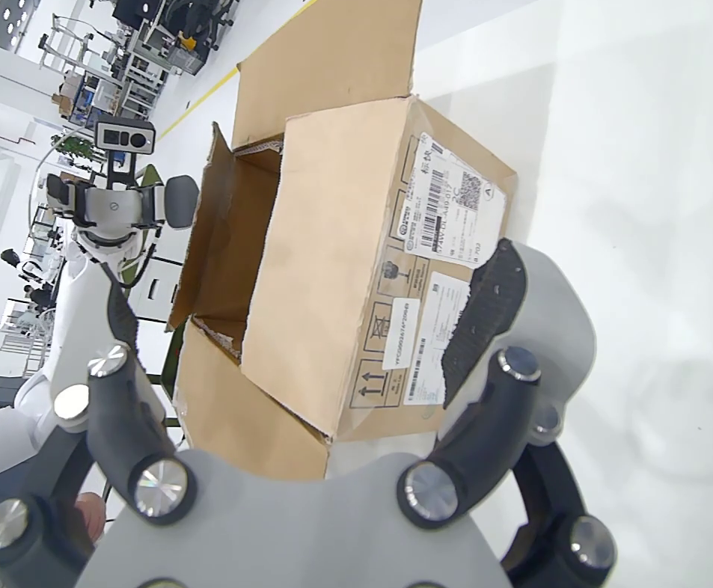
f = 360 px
Depth of pixel (172, 136) from the viewer? Roughly is fine. around 3.7m
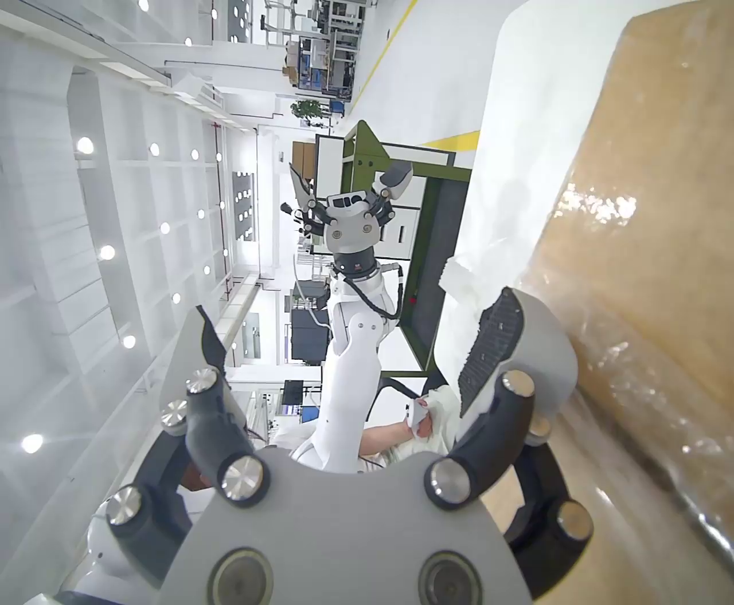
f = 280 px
Depth of pixel (278, 116) from the viewer? Roughly is fine. around 5.6m
